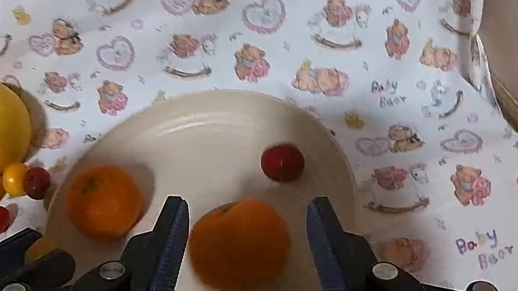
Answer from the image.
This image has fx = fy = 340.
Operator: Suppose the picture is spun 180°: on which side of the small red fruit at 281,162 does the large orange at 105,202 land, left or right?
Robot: Right
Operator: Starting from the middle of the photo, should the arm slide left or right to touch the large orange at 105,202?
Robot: Left
